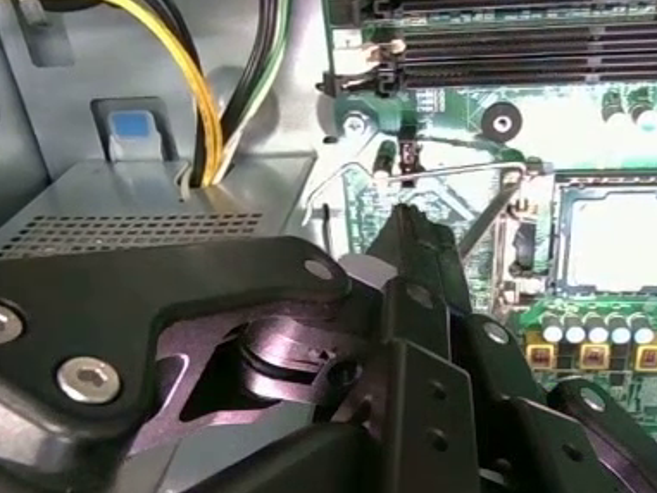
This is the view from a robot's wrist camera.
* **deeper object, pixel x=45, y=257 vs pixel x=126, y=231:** pixel x=126, y=231
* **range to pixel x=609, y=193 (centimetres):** 20.0
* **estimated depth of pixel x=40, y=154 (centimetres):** 24.7
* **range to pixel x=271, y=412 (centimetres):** 11.0
